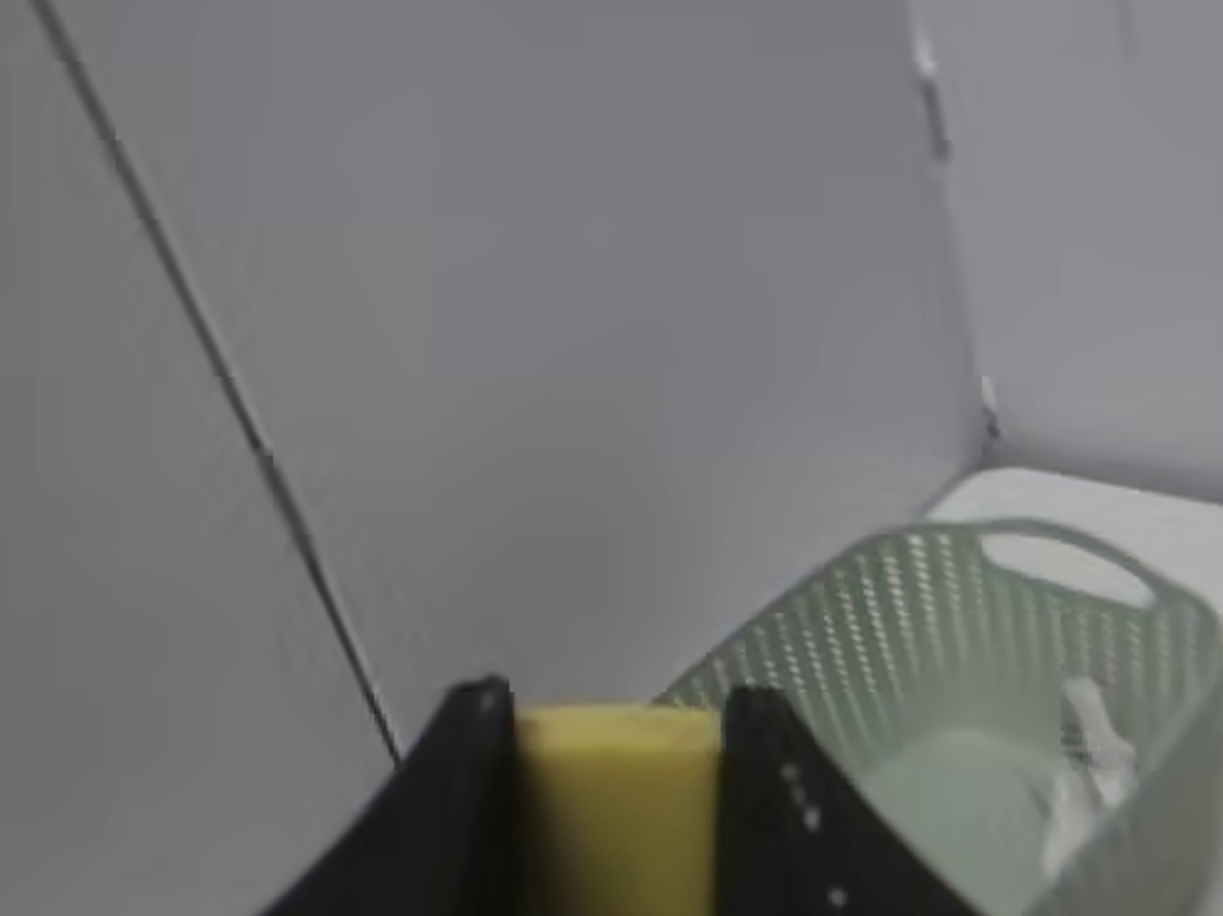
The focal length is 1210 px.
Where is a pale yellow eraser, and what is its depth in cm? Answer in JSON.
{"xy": [613, 880], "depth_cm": 10.6}
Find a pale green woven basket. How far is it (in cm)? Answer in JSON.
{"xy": [980, 742], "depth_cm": 50.5}
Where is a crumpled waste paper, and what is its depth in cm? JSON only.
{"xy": [1108, 759], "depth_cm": 44.7}
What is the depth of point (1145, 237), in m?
0.588
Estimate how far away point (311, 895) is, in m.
0.081
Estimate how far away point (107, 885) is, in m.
0.400
